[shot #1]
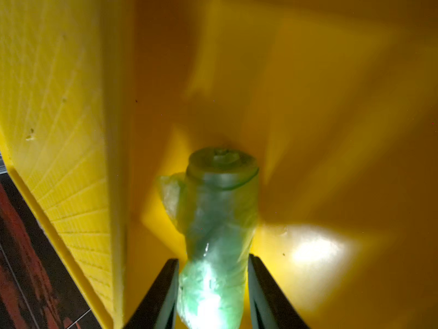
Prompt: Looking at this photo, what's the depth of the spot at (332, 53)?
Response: 0.069 m

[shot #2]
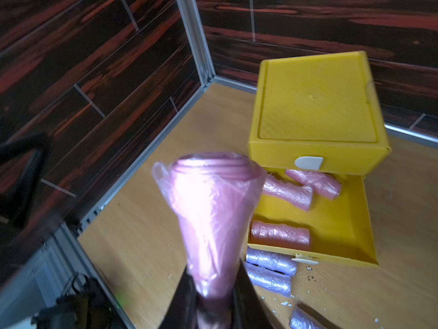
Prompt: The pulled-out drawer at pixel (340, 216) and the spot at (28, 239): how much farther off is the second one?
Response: 0.147 m

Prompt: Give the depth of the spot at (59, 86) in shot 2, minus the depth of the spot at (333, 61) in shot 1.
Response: 0.346 m

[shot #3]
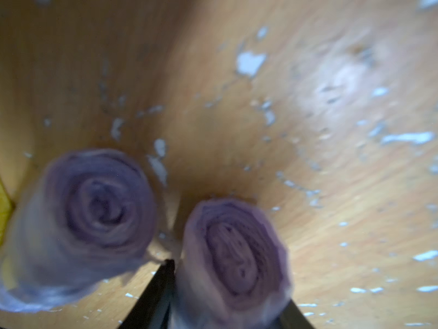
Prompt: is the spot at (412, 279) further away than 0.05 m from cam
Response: yes

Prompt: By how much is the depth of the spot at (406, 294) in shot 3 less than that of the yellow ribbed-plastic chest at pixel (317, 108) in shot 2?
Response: 0.211 m

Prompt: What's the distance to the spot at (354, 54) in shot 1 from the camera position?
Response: 0.066 m

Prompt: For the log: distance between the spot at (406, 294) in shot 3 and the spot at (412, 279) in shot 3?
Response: 0.015 m

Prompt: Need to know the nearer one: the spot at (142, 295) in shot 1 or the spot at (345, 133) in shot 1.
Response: the spot at (345, 133) in shot 1

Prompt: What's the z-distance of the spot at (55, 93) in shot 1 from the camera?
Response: 0.067 m

